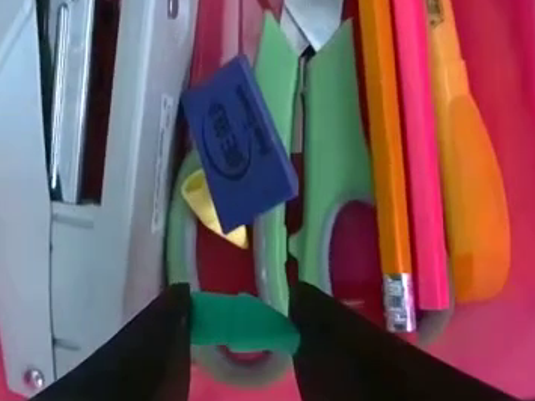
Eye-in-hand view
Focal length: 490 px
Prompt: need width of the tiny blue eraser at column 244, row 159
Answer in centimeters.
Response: ~1.9 cm

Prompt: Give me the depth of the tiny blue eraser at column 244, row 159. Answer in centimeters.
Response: ~11.7 cm

